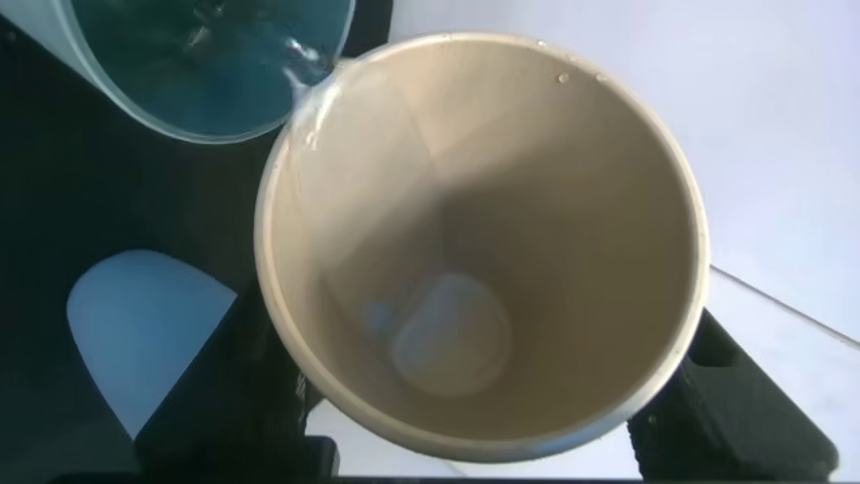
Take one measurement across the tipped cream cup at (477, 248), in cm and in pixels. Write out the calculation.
True size: about 7.4 cm
Edge pixels: (255, 248), (707, 248)
Size in pixels = 707 - 255 = 452 px
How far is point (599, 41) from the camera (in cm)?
25.9
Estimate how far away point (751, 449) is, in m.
0.06
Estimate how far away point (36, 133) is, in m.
0.16
